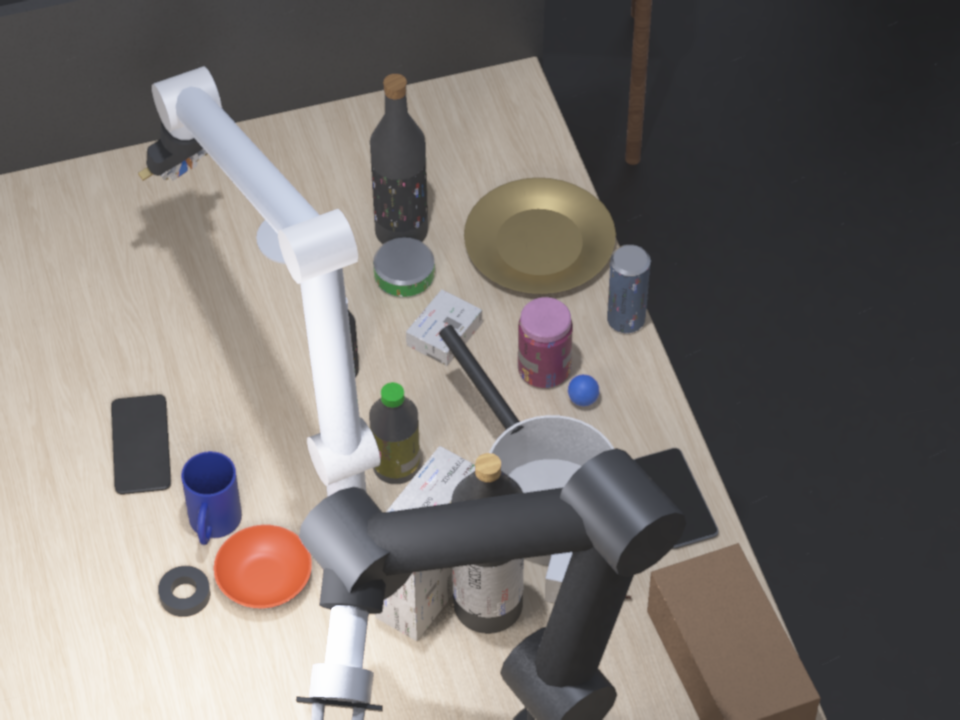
- the bowl at (262, 566) z-depth: 3.1 m
- the plate at (539, 235) width estimate: 0.2 m
- depth to the phone at (140, 444): 3.2 m
- depth reading for the mug at (211, 495): 3.1 m
- the mug at (211, 495) span: 0.1 m
